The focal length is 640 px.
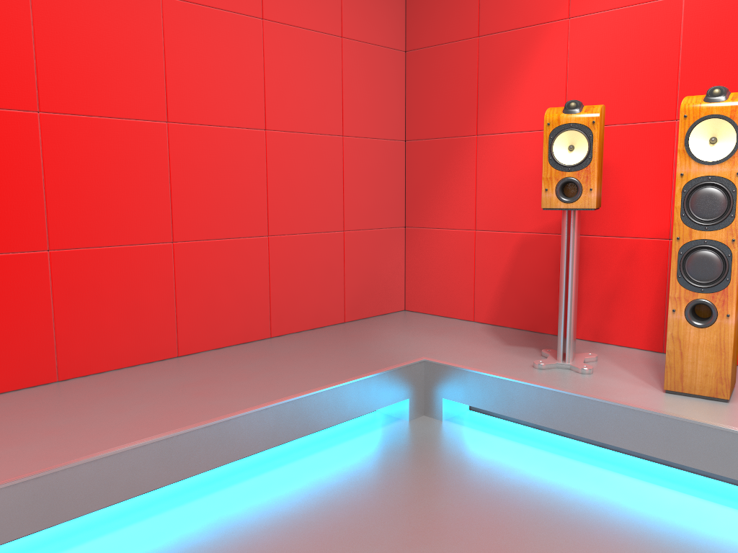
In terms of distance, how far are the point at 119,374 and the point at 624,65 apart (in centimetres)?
249

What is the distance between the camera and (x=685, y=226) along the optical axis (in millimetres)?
2160

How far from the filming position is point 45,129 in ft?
7.59

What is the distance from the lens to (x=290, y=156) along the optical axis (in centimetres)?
312

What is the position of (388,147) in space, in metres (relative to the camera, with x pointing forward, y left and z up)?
(3.61, -0.11, 0.73)

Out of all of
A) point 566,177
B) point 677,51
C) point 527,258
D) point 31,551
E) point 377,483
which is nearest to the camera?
point 31,551

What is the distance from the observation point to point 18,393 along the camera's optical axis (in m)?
2.29

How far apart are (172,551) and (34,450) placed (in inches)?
18.9

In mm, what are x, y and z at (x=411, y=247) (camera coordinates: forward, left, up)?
(3759, -248, 172)

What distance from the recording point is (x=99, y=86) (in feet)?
7.99

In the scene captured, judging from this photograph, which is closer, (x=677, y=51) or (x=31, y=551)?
(x=31, y=551)

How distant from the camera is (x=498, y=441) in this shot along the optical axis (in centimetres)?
248

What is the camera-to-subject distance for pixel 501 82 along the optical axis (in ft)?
10.6

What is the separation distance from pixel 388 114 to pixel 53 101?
5.91 ft

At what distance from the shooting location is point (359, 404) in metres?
2.46

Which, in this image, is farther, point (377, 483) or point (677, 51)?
point (677, 51)

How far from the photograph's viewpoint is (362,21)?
11.1ft

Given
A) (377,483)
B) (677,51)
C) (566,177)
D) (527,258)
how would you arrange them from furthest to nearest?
(527,258) > (677,51) > (566,177) > (377,483)

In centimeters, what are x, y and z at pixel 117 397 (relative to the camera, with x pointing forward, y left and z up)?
(224, 88, -42)

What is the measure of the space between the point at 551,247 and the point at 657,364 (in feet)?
2.53

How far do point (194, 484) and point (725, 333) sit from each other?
1836 millimetres

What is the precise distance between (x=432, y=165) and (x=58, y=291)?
2.05m

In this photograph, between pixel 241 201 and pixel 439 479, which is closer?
pixel 439 479
